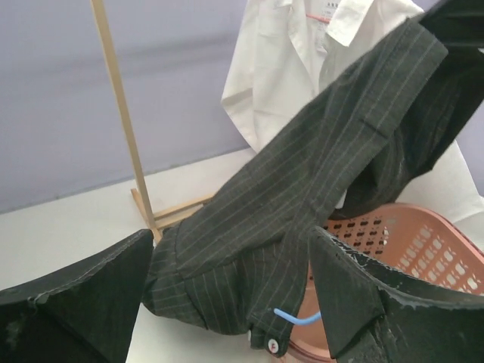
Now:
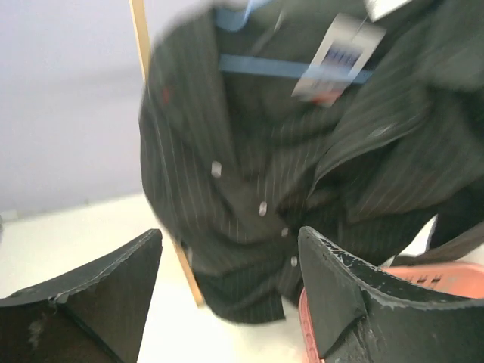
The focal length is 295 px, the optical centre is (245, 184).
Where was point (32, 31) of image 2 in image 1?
out of view
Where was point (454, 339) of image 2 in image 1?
on the gripper
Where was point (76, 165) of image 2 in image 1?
[44, 158]
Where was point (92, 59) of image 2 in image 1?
[53, 48]
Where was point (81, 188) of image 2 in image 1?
[50, 183]
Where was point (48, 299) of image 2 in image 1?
on the gripper
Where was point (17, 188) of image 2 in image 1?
out of view
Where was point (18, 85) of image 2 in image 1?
out of view
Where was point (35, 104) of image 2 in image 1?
out of view
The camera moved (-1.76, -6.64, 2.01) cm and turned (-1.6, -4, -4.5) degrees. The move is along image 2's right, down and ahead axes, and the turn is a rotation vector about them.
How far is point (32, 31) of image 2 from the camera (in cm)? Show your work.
Match in image 1: out of view, so can't triangulate
Depth ~ 50.3 cm
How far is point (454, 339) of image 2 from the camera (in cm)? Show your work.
Match in image 1: it moves with the camera, so can't triangulate
Depth ~ 4.6 cm
